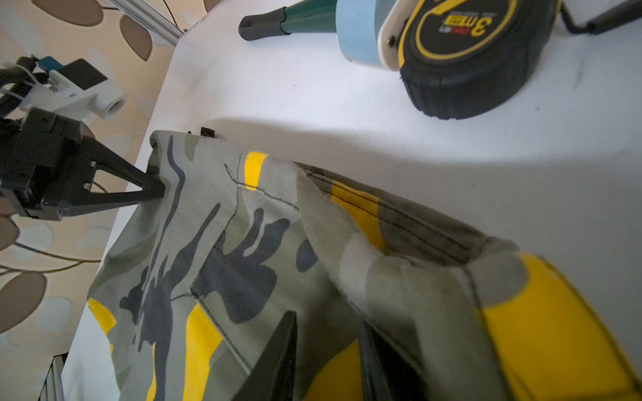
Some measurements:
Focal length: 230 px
The range from the camera to the point at (x=549, y=212) is 3.6 inches.
The point at (x=549, y=212) and the point at (x=136, y=193) are 13.6 inches apart.
The point at (x=137, y=96) and the point at (x=367, y=353) sit about 27.4 inches from each other.
The depth of the point at (x=431, y=154) is 4.8 inches.
